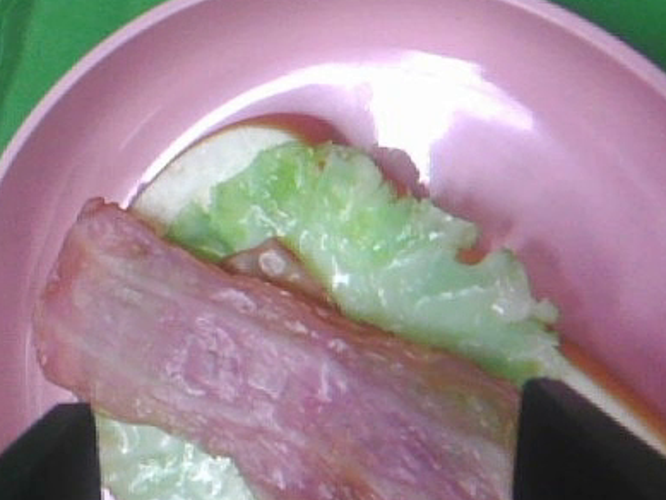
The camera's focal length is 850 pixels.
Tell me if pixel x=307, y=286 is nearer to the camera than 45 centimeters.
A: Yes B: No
A

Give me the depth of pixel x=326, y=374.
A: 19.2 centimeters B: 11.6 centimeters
A

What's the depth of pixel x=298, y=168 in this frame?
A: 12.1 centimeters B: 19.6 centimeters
B

